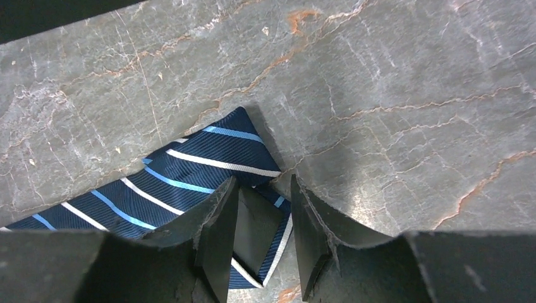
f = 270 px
How far forward of the tool tip is the doubled strip near (190,158), along the tool axis?
About 12 mm.
To get my fingers lined up with the doubled strip near (190,158), which way and how far do I move sideways?
Left 41 mm.
